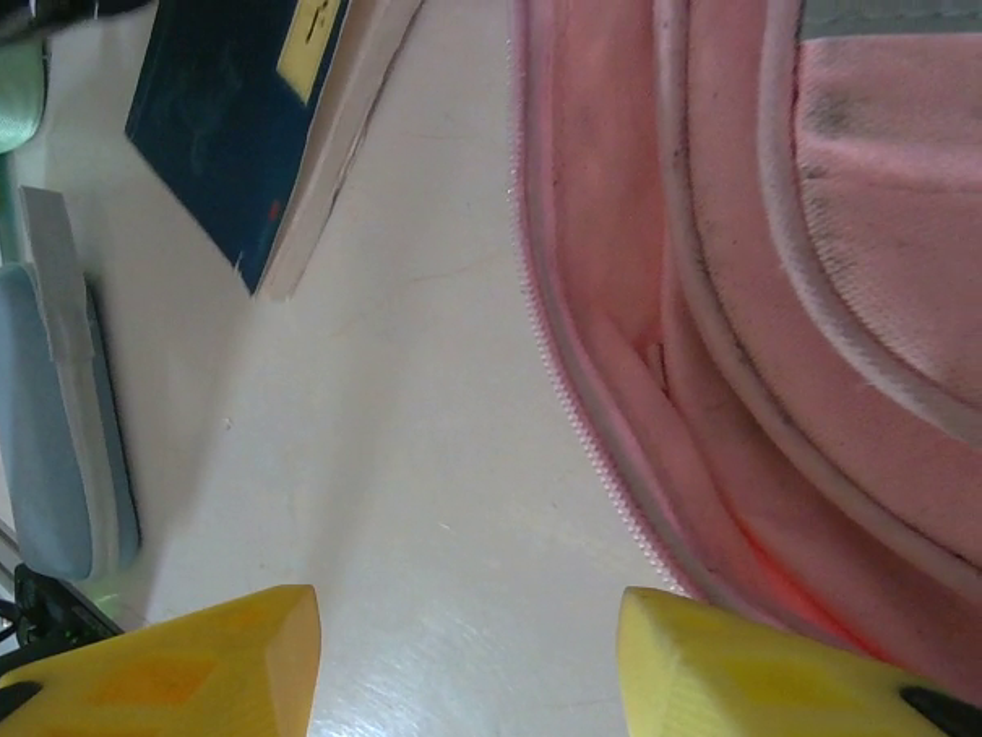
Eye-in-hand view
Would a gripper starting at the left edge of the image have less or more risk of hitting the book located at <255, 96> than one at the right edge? more
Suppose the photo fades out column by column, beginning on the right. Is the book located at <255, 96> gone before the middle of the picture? no
